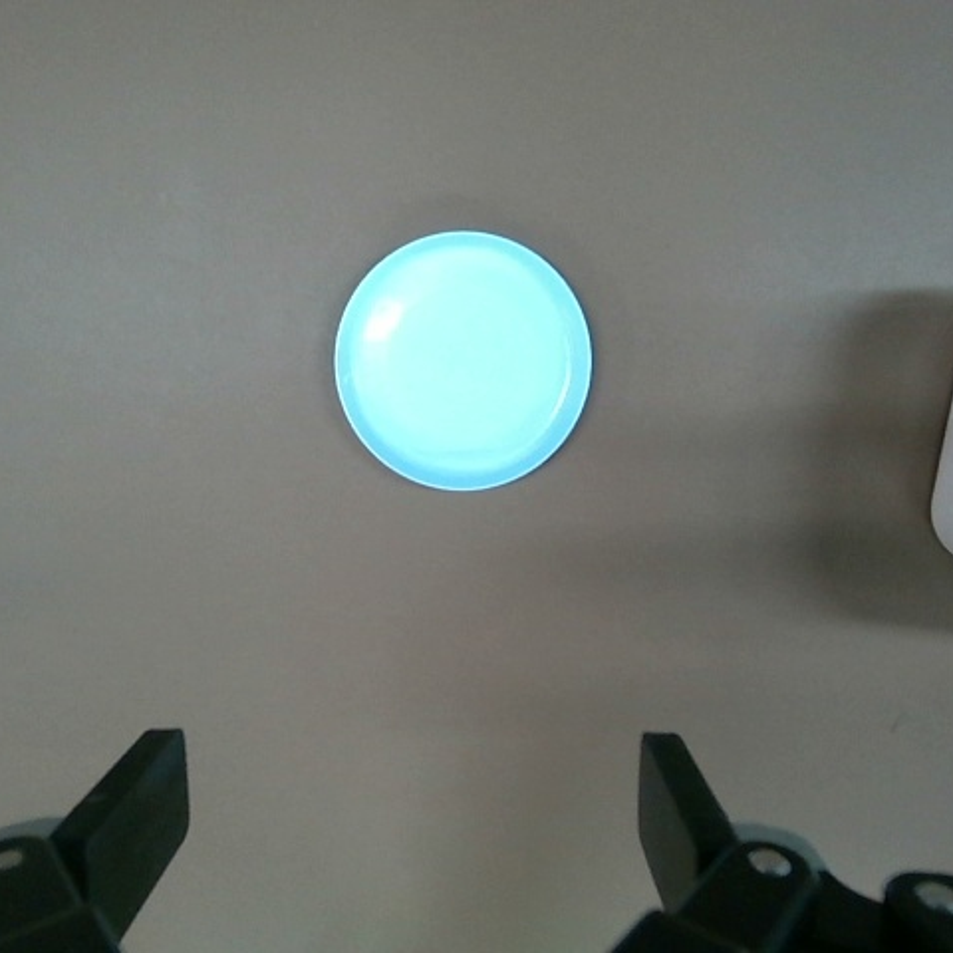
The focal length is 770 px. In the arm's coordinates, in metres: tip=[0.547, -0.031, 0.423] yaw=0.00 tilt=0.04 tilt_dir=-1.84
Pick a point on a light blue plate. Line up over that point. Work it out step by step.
Light blue plate: at (461, 342)
Where the gripper would land: (453, 496)
Gap right in the image ≈ 0.008 m
Gap up in the image ≈ 0.116 m
Image right, in the arm's axes = (cos(yaw), sin(yaw)) = (cos(0.00), sin(0.00)) = (1.000, 0.000)
Image up, in the arm's axes = (-sin(yaw), cos(yaw)) = (0.000, 1.000)
Move = gap right × image right + gap up × image up = 0.008 × (1.000, 0.000) + 0.116 × (0.000, 1.000) = (0.008, 0.116) m
Target = tip + move = (0.547, -0.031) + (0.008, 0.116) = (0.555, 0.085) m
Length of the move = √(0.008² + 0.116²) = 0.116 m
Lined up already (within 0.02 m)? 0.116 ≥ 0.02, so no
